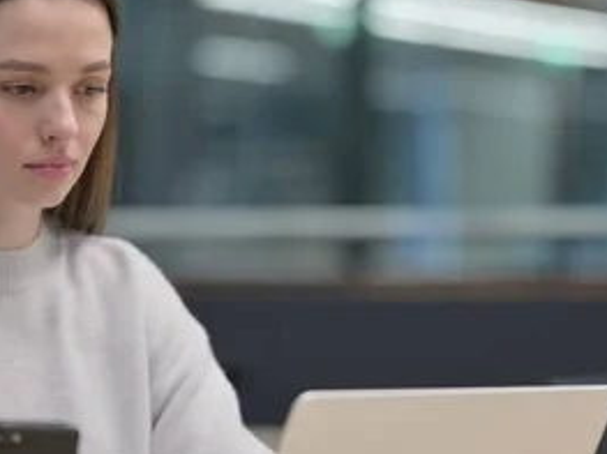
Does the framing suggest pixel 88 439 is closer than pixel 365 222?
Yes

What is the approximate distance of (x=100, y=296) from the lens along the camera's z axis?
13.9 feet

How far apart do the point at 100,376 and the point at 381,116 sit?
6.86 meters

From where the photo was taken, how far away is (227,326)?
951 centimetres

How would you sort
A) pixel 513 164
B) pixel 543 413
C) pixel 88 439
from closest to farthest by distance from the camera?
pixel 543 413
pixel 88 439
pixel 513 164

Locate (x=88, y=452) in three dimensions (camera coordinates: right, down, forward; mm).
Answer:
(-224, 236, 4074)

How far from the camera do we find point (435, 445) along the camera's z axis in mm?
3165

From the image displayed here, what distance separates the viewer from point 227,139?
10579mm

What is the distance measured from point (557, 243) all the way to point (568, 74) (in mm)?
605

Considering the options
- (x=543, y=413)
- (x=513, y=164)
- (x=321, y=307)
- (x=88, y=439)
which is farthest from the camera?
(x=513, y=164)

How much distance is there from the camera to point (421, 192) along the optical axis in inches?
439

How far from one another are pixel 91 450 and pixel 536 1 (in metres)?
7.52

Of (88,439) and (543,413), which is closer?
(543,413)

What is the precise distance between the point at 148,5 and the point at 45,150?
6440 mm

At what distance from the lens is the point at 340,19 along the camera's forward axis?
1085 centimetres

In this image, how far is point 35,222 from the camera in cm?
411

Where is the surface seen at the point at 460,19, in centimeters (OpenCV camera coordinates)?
(45, -60, 1132)

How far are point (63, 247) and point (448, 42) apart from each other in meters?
7.09

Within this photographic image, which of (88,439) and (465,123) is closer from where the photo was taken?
(88,439)

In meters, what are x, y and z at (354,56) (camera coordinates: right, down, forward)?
(0.14, -0.48, 10.88)

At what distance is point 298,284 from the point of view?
9816mm

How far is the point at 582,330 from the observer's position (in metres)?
10.1

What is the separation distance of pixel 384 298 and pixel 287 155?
1.04 metres
